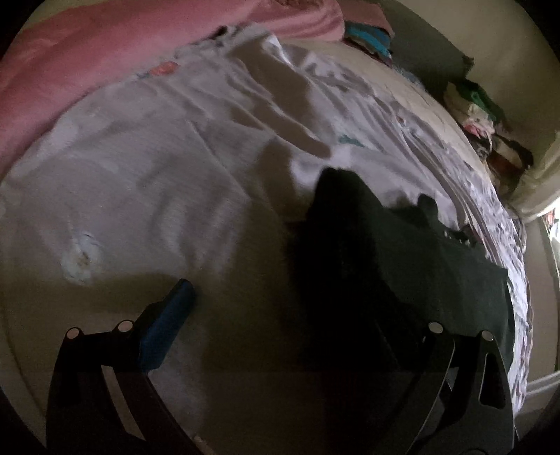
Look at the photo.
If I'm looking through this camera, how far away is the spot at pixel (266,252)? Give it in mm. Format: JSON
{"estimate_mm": 130}
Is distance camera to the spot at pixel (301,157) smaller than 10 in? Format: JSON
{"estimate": true}
